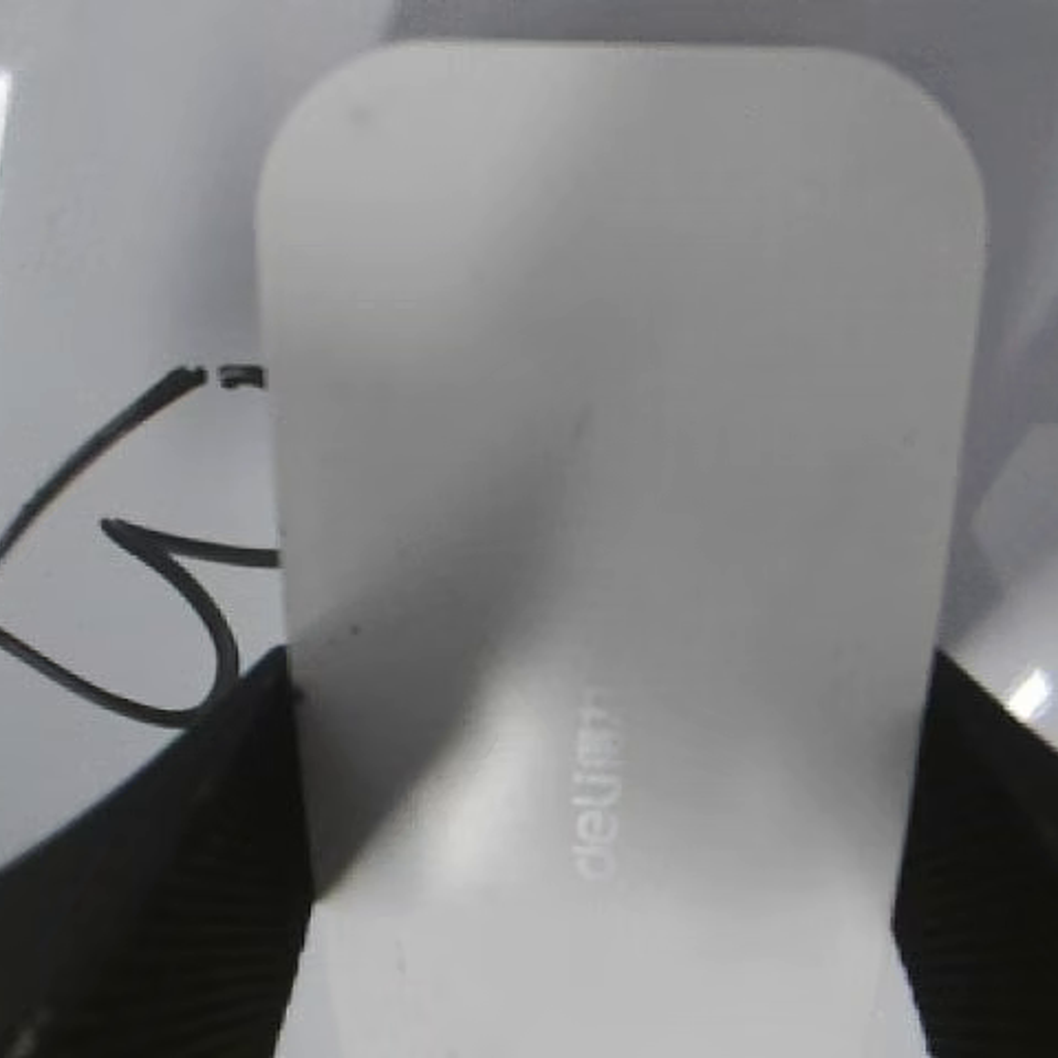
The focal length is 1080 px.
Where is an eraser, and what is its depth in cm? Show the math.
Position in the image: (618, 505)
Edge pixels: (283, 549), (946, 549)
Span in the image = 946 - 283 = 663 px
Real span ~ 6.3 cm
Distance from the camera = focal length * real span / span in the image = 1080 * 6.3 / 663 = 10.3 cm
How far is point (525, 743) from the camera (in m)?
0.11
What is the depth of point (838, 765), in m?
0.11
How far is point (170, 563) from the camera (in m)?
0.14
